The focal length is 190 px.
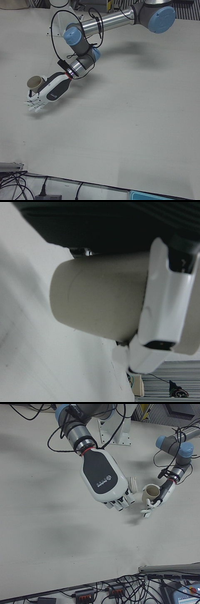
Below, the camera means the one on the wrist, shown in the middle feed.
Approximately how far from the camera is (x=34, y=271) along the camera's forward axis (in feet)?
1.037

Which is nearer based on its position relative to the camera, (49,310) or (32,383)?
(32,383)

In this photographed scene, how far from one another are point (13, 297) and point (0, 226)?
0.095 meters

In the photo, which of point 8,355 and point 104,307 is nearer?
point 104,307

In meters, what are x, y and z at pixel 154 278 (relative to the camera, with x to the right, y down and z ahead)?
(0.023, -0.010, 0.080)

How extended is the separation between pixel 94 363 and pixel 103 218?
0.532m

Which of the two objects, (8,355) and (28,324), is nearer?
(8,355)

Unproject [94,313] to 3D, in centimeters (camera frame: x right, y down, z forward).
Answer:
(-0.3, 0.7, 11.4)

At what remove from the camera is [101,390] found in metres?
0.595

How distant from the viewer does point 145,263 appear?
0.102 metres

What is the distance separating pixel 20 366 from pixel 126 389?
33.95 inches

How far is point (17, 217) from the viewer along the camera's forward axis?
0.286m

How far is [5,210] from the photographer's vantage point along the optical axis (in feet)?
0.861

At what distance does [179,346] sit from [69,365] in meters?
0.338

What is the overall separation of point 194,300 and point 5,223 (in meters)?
0.263

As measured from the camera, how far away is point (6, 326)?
0.245 meters

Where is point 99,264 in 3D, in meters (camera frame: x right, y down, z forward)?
(0.000, -0.022, 0.116)

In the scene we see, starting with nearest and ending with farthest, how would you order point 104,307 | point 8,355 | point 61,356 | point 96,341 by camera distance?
point 104,307 → point 8,355 → point 61,356 → point 96,341

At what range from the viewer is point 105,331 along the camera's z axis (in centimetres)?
11.5

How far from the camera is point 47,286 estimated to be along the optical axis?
349mm

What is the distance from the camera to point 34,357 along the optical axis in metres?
0.295

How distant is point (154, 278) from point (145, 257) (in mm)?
27

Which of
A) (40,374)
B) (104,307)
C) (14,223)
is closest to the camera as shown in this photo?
(104,307)
